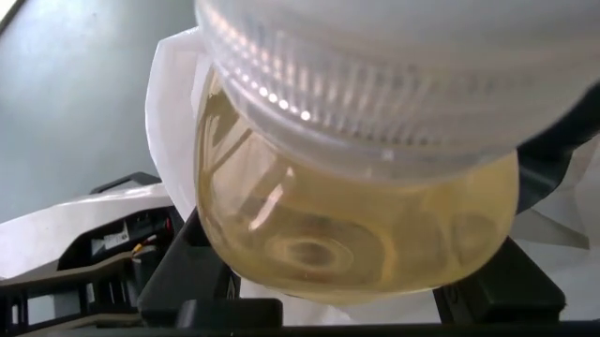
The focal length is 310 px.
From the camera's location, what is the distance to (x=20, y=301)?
21.06 inches

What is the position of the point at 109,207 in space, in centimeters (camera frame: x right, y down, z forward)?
(-45.9, 10.0, 73.7)

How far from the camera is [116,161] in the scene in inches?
41.69

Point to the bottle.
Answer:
[357, 215]

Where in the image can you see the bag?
[173,121]

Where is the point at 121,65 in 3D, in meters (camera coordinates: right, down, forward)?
(-0.731, -0.417, 1.256)

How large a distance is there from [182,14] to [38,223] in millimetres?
1068

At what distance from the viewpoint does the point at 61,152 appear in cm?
107.4

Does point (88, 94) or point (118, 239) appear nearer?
point (118, 239)

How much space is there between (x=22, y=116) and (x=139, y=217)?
827 millimetres

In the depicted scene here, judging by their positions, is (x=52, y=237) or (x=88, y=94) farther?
(x=88, y=94)

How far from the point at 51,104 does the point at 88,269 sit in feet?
2.834

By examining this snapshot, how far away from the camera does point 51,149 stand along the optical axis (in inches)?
42.40

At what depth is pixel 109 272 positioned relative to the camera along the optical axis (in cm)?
65.5

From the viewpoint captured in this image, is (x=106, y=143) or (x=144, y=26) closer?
(x=106, y=143)

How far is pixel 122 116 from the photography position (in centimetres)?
114.5

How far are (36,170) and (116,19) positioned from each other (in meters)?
0.764

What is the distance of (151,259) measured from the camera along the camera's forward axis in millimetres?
694

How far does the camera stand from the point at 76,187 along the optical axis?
1.013 metres
